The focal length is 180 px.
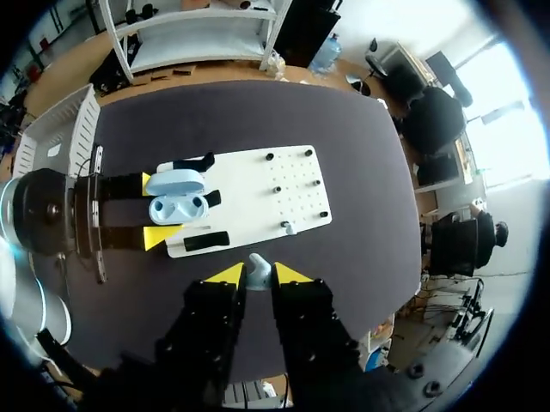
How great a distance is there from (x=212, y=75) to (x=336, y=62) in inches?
57.66

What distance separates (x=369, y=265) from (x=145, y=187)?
17.13 inches

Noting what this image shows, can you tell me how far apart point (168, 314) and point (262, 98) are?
1.527 ft

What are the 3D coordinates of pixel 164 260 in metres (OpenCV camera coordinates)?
(-0.165, 0.100, 0.256)

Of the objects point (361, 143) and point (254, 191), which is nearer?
point (254, 191)

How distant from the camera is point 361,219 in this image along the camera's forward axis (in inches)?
14.18

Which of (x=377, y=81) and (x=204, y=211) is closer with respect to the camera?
(x=204, y=211)

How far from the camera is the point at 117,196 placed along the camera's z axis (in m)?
0.123

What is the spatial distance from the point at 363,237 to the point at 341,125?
0.270 metres

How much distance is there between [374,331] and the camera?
3.323 feet

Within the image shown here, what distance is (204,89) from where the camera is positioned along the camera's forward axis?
0.322 m

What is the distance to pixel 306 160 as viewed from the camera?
339 millimetres

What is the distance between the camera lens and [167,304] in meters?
0.242

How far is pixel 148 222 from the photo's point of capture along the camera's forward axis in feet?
0.848

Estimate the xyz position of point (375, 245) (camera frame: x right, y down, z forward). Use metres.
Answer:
(0.259, 0.106, 0.361)

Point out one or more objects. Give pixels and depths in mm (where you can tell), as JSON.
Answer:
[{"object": "pale earbud", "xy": [258, 267]}, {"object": "white board", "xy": [258, 184], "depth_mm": 308}, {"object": "earbud case", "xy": [175, 199], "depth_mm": 134}]

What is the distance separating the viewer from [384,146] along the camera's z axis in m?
0.425

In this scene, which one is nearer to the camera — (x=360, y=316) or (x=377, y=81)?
(x=360, y=316)
